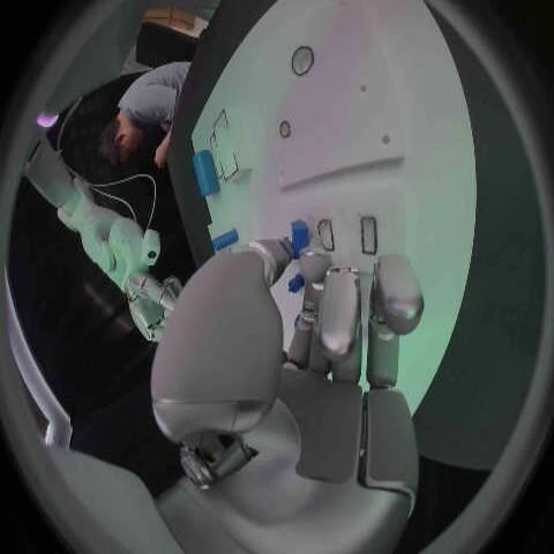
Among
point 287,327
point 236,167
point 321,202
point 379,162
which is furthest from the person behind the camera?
point 287,327

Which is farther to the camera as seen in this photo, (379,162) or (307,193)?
(307,193)

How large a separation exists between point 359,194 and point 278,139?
0.084 m

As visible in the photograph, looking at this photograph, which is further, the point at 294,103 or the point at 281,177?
the point at 281,177

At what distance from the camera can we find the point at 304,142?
11.0 centimetres

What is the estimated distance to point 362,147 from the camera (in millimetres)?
83

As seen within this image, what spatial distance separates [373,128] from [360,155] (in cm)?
1.8

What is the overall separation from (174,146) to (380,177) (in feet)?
1.619

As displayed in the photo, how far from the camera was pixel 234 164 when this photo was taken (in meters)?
0.159

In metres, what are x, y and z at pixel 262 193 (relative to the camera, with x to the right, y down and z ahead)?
(-0.020, -0.079, 0.172)

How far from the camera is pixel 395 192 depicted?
8.3 centimetres

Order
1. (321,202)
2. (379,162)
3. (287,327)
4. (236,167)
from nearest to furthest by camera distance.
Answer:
(379,162) < (321,202) < (236,167) < (287,327)

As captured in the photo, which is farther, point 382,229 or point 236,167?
point 236,167

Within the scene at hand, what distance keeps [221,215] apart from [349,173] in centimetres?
21.9

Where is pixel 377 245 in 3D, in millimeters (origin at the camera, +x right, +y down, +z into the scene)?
(73, -19, 102)

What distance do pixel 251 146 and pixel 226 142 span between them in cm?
3.4

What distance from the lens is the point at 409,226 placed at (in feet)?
0.280

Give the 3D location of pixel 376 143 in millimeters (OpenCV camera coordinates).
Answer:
(63, -70, 76)

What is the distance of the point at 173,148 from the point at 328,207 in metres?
0.477

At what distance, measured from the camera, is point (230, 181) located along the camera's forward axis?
0.684 ft

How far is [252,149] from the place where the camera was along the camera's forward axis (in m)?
0.158

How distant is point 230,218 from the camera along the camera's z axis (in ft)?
0.780

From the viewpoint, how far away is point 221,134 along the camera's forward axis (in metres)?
0.163
